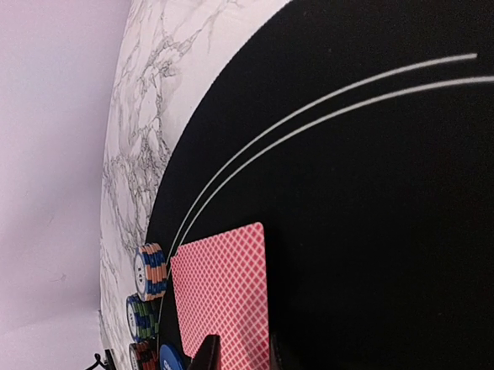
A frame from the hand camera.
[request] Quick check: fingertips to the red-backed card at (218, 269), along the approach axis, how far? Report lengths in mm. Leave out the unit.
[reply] 35
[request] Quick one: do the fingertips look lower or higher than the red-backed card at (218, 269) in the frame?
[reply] lower
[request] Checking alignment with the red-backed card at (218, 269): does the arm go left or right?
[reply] left
